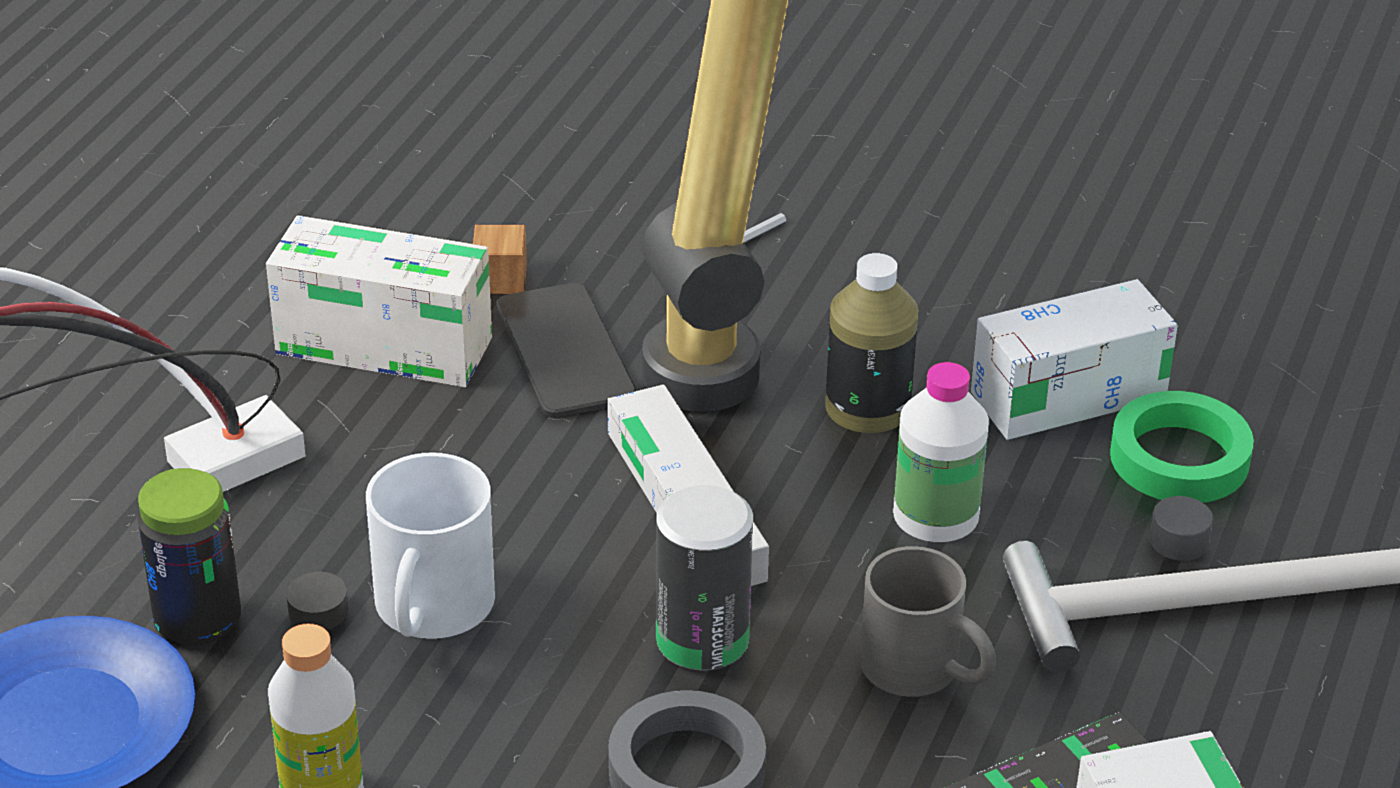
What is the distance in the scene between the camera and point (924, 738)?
187.3cm

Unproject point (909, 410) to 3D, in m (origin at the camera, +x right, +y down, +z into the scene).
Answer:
(0.153, 0.012, 1.991)

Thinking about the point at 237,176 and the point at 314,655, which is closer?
the point at 314,655

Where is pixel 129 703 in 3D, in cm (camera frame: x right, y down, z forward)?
(-39.3, 21.3, 188.4)

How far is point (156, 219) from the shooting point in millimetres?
2338

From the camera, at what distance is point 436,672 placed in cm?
191.7

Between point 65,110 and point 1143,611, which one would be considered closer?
point 1143,611

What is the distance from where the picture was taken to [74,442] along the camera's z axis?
6.910 ft

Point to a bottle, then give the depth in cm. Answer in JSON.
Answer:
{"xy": [314, 715], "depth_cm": 174.5}

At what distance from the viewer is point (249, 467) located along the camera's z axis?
206.4cm

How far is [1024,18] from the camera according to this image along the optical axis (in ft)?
8.576

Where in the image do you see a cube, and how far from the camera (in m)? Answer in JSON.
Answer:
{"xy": [504, 256], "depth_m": 2.236}

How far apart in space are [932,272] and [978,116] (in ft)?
0.808

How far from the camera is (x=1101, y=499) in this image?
2070mm

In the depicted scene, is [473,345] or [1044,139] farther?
[1044,139]

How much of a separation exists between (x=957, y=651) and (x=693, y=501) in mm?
214

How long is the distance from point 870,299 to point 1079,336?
169 mm

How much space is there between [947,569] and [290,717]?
46.9 cm

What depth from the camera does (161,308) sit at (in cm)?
224.0
